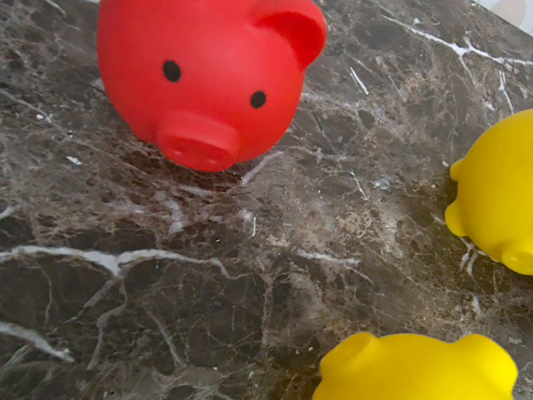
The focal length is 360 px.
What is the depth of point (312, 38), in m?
0.151
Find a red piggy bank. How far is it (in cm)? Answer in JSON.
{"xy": [204, 45], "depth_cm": 14.1}
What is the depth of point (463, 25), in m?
0.411
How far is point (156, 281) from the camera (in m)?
0.195
